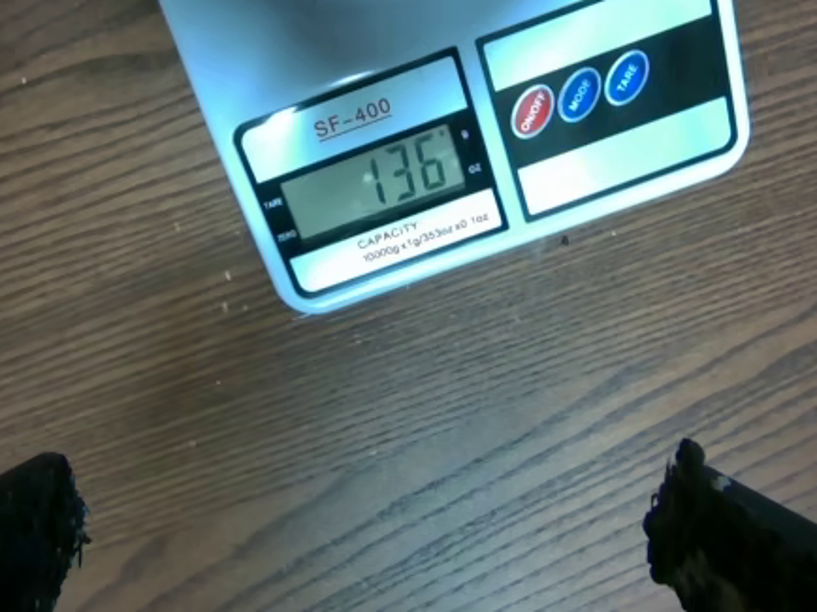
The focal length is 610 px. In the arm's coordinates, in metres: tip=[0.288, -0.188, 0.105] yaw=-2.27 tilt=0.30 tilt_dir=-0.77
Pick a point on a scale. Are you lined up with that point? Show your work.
Scale: pixel (448, 113)
Spot straight below the gripper: (368, 321)
Error right in the picture ≈ 0.023 m
Error up in the picture ≈ 0.066 m
Picture right, in the arm's axes = (cos(yaw), sin(yaw)) = (cos(-2.27), sin(-2.27)) = (-0.644, -0.765)
Picture up, in the arm's axes = (-sin(yaw), cos(yaw)) = (0.765, -0.644)
Move = error right × picture right + error up × picture up = 0.023 × (-0.644, -0.765) + 0.066 × (0.765, -0.644) = (0.036, -0.060) m
Target = tip + move = (0.288, -0.188) + (0.036, -0.060) = (0.324, -0.248) m
Distance to move = √(0.036² + (-0.060)²) = 0.070 m
Lined up (within 0.02 m)? 0.070 ≥ 0.02, so no
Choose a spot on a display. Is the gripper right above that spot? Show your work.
Display: pixel (390, 177)
Spot straight below the gripper: (368, 321)
Error right in the picture ≈ 0.006 m
Error up in the picture ≈ 0.047 m
Picture right, in the arm's axes = (cos(yaw), sin(yaw)) = (cos(-2.27), sin(-2.27)) = (-0.644, -0.765)
Picture up, in the arm's axes = (-sin(yaw), cos(yaw)) = (0.765, -0.644)
Move = error right × picture right + error up × picture up = 0.006 × (-0.644, -0.765) + 0.047 × (0.765, -0.644) = (0.032, -0.035) m
Target = tip + move = (0.288, -0.188) + (0.032, -0.035) = (0.320, -0.223) m
Distance to move = √(0.032² + (-0.035)²) = 0.047 m
Lined up (within 0.02 m)? 0.047 ≥ 0.02, so no
